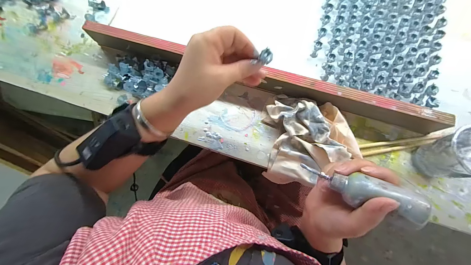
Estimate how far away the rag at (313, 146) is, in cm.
31.7
